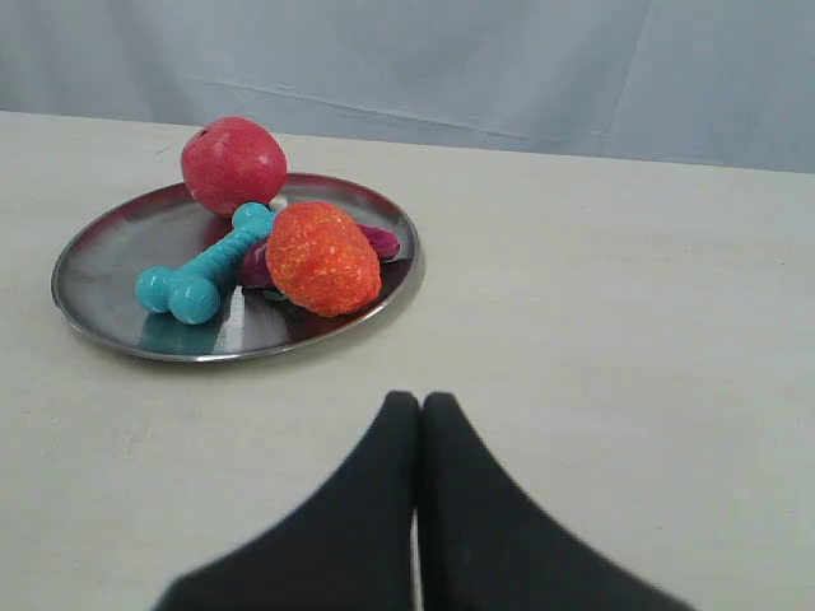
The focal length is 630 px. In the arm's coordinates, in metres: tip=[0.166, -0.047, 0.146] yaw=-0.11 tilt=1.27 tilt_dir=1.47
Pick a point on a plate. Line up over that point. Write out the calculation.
Plate: at (96, 261)
Spot straight below the gripper: below the image
Error right in the image ≈ -0.234 m
Error up in the image ≈ 0.309 m
Image right, in the arm's axes = (cos(yaw), sin(yaw)) = (cos(-0.11), sin(-0.11)) = (0.994, -0.110)
Image up, in the arm's axes = (-sin(yaw), cos(yaw)) = (0.110, 0.994)
Move = error right * image right + error up * image up = -0.234 * (0.994, -0.110) + 0.309 * (0.110, 0.994) = (-0.199, 0.333) m
New position = tip + move = (0.166, -0.047) + (-0.199, 0.333) = (-0.033, 0.286) m
Length of the move = sqrt((-0.199)^2 + 0.333^2) = 0.388 m
Already lined up (within 0.02 m)? 0.388 >= 0.02, so no
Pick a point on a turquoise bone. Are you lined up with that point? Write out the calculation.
Turquoise bone: at (205, 270)
Spot straight below the gripper: below the image
Error right in the image ≈ -0.142 m
Error up in the image ≈ 0.276 m
Image right, in the arm's axes = (cos(yaw), sin(yaw)) = (cos(-0.11), sin(-0.11)) = (0.994, -0.110)
Image up, in the arm's axes = (-sin(yaw), cos(yaw)) = (0.110, 0.994)
Move = error right * image right + error up * image up = -0.142 * (0.994, -0.110) + 0.276 * (0.110, 0.994) = (-0.111, 0.290) m
New position = tip + move = (0.166, -0.047) + (-0.111, 0.290) = (0.055, 0.243) m
Length of the move = sqrt((-0.111)^2 + 0.290^2) = 0.311 m
Lined up (within 0.02 m)? 0.311 >= 0.02, so no
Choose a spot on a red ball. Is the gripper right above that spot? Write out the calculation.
Red ball: at (232, 164)
Spot straight below the gripper: below the image
Error right in the image ≈ -0.141 m
Error up in the image ≈ 0.384 m
Image right, in the arm's axes = (cos(yaw), sin(yaw)) = (cos(-0.11), sin(-0.11)) = (0.994, -0.110)
Image up, in the arm's axes = (-sin(yaw), cos(yaw)) = (0.110, 0.994)
Move = error right * image right + error up * image up = -0.141 * (0.994, -0.110) + 0.384 * (0.110, 0.994) = (-0.098, 0.397) m
New position = tip + move = (0.166, -0.047) + (-0.098, 0.397) = (0.068, 0.350) m
Length of the move = sqrt((-0.098)^2 + 0.397^2) = 0.409 m
Lined up (within 0.02 m)? 0.409 >= 0.02, so no
